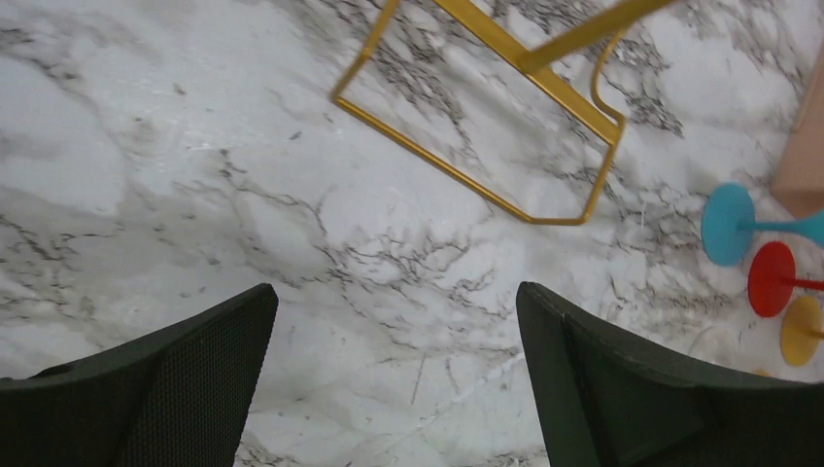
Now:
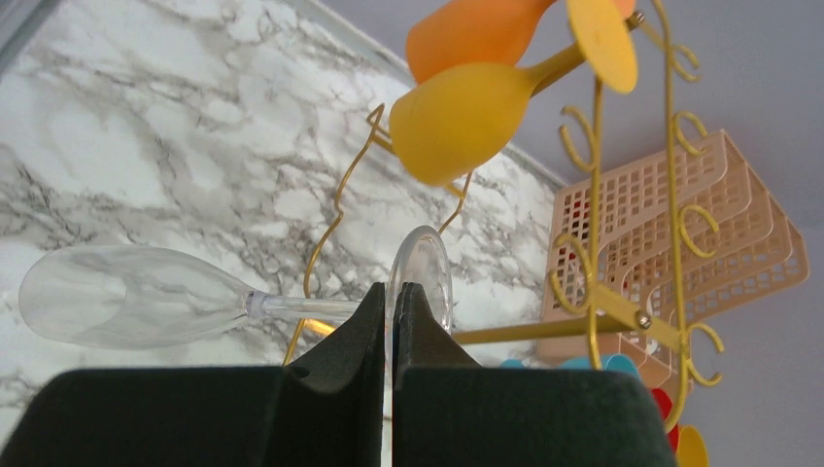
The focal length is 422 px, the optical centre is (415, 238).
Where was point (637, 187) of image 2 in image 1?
out of view
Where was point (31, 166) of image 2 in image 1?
out of view
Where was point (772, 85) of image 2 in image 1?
out of view
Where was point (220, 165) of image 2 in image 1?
out of view
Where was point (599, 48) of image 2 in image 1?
out of view
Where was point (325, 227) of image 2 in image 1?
out of view
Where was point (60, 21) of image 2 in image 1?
out of view
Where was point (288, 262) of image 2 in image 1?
out of view
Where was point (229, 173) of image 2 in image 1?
out of view
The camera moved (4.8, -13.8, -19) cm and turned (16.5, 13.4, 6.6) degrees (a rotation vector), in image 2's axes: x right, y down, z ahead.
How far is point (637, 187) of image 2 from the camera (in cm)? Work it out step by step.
In image 1: out of view, so can't triangulate
Depth ~ 65.2 cm
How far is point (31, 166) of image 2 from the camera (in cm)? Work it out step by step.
In image 1: out of view, so can't triangulate
Depth ~ 34.0 cm
